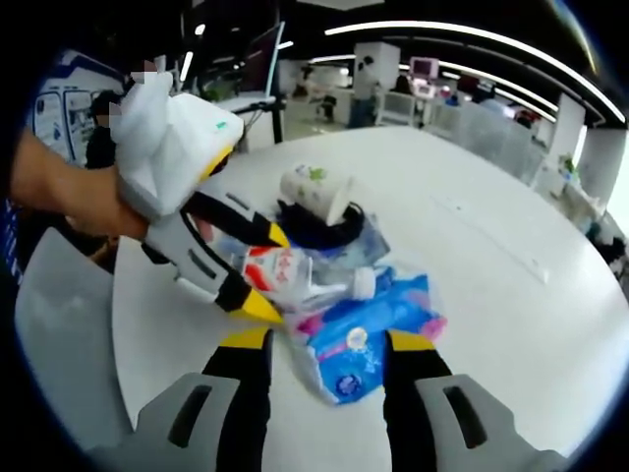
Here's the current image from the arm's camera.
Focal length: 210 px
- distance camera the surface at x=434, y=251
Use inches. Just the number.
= 10.3
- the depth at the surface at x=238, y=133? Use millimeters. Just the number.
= 107
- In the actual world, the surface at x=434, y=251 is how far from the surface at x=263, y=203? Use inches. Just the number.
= 11.0
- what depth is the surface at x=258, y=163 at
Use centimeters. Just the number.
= 46.7
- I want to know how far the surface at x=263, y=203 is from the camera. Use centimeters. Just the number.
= 34.1
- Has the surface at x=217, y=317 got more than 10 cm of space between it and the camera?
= Yes
